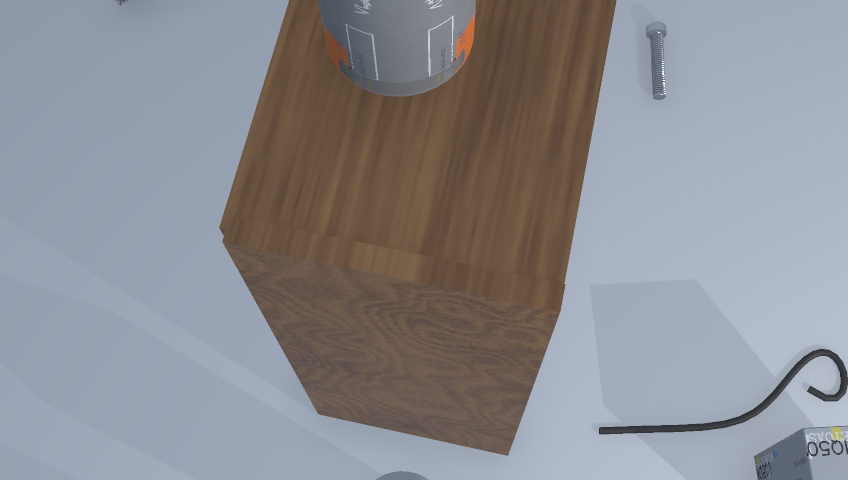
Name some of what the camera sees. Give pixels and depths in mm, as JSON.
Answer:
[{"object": "bolt", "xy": [657, 58], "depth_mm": 975}]

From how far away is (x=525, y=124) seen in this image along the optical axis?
1.688ft

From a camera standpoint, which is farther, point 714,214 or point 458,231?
point 714,214

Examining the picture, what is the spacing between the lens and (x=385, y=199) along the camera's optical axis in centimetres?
50.2

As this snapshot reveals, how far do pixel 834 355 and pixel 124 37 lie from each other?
0.70 metres

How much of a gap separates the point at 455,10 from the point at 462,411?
35.1cm

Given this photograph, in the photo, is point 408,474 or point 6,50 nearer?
point 408,474

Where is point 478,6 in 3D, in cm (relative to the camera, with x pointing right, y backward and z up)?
(2.8, -53.8, 11.8)

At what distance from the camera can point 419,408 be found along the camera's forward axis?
76.2cm

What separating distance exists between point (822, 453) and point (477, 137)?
39.1cm

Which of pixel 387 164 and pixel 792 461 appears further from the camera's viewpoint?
pixel 792 461

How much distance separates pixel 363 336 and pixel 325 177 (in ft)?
0.42

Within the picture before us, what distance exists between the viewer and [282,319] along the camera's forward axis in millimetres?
608

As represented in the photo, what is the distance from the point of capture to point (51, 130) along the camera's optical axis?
97.6cm

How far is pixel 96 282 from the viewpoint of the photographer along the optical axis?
36.35 inches

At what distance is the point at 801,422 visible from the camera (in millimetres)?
871

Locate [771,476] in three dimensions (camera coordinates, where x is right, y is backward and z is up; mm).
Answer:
(268, -819, -182)

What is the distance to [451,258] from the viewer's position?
491 mm
